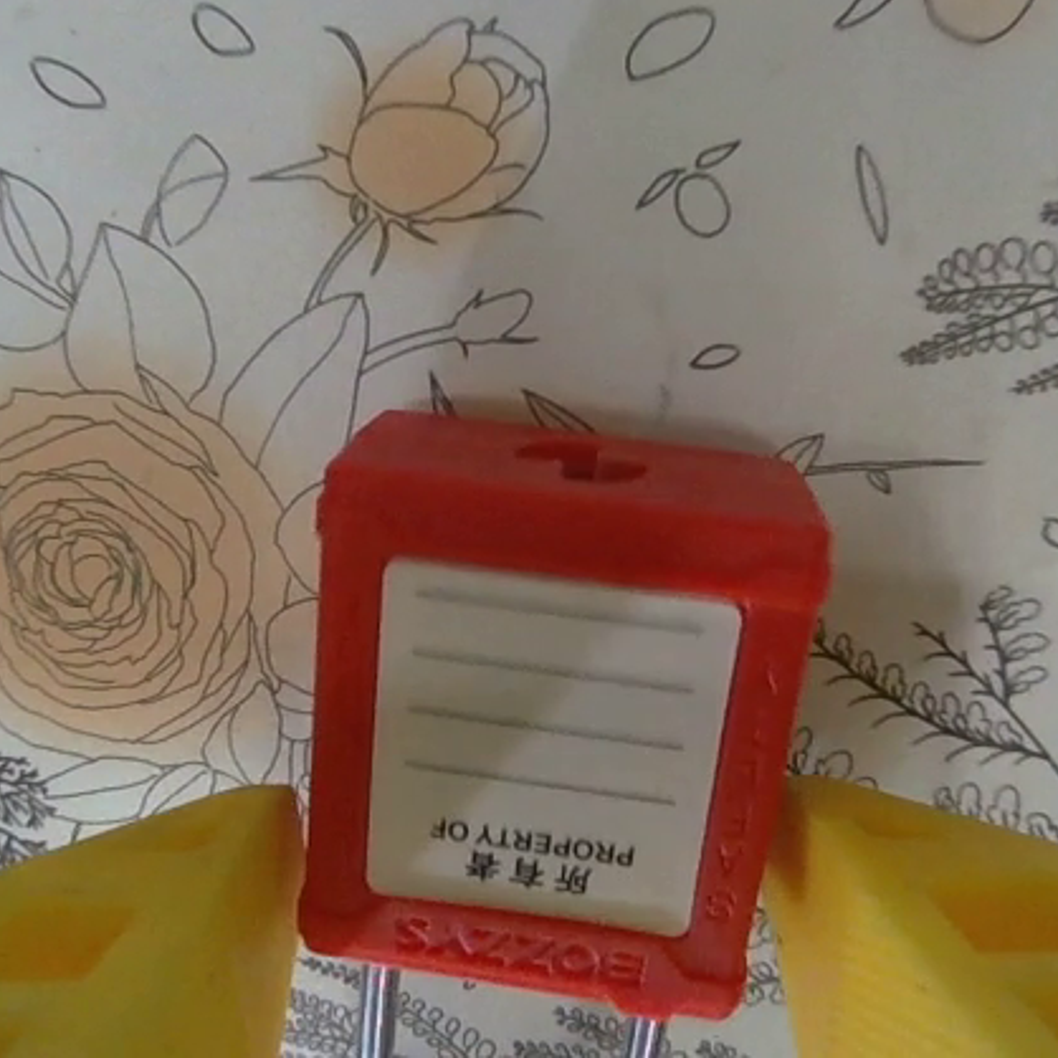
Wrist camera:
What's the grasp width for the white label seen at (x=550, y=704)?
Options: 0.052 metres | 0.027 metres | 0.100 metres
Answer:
0.027 metres
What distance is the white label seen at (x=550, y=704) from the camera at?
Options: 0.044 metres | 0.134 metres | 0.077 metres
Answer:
0.077 metres
